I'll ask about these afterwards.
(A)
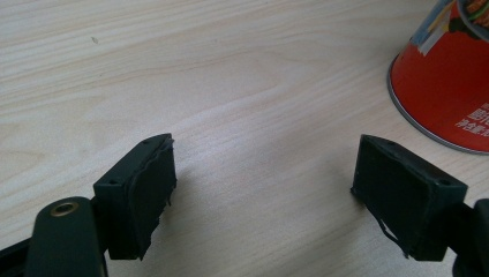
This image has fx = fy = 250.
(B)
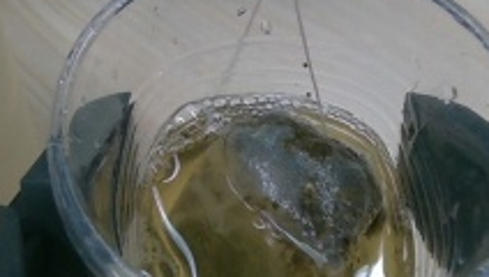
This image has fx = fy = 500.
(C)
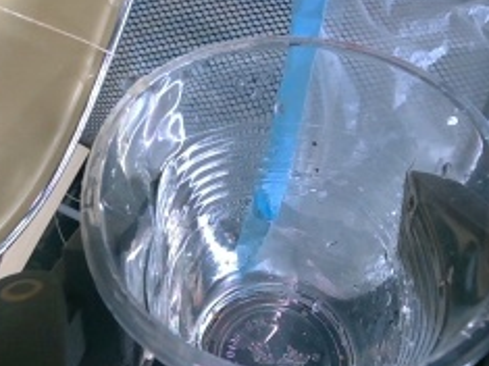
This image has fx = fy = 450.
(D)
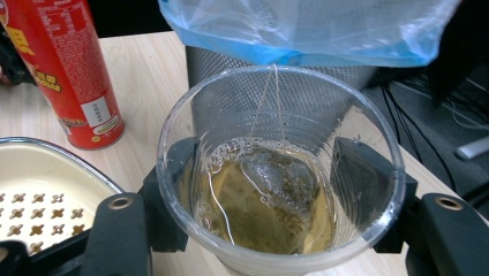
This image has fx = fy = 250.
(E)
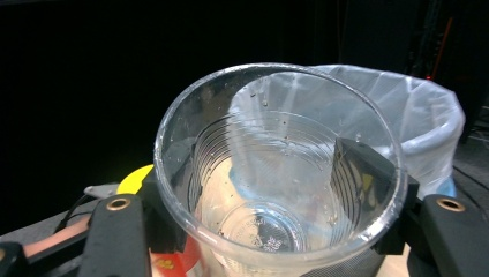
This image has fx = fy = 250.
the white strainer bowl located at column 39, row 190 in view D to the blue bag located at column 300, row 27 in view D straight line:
0.197 m
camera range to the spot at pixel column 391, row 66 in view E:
1.397 m
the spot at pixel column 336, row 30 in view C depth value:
0.220 m
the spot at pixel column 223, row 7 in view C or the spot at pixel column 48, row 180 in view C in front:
the spot at pixel column 48, row 180 in view C
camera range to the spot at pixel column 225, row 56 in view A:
0.141 m
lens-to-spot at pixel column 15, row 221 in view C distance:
0.111 m
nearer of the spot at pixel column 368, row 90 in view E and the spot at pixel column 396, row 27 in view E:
the spot at pixel column 368, row 90 in view E
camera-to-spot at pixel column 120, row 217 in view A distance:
0.060 m
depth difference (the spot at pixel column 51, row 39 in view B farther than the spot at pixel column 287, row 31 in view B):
0.148 m
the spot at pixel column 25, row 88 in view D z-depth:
0.370 m
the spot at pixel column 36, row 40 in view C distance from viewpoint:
0.110 m
